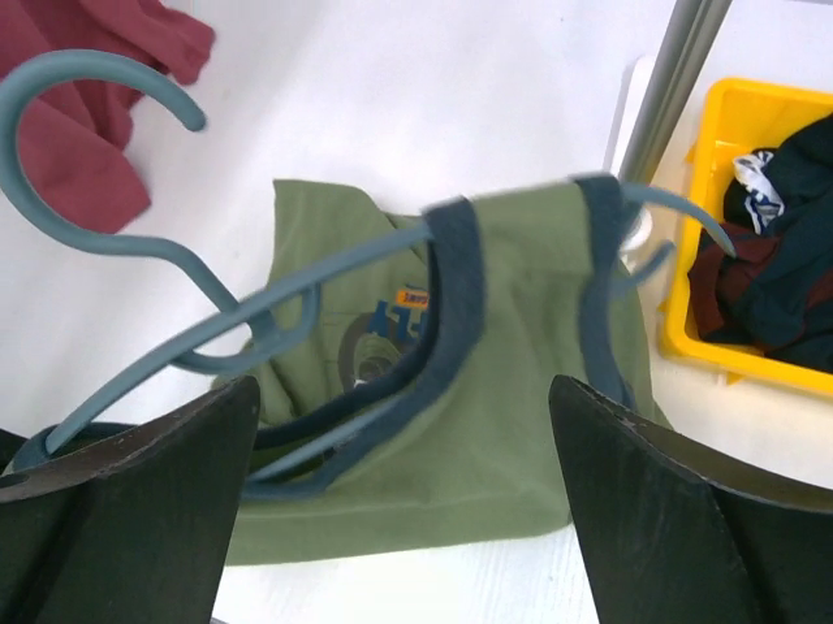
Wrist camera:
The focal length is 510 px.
Compute the depth of the yellow bin at 747,116 in camera coordinates. Answer in a sentence.
The photo places the yellow bin at 747,116 at a depth of 0.430 meters.
Work out how far left or right the yellow bin at 747,116 is from the claw. Answer in a sentence.
The lateral move that lines the hand up with the yellow bin at 747,116 is 0.287 meters to the right.
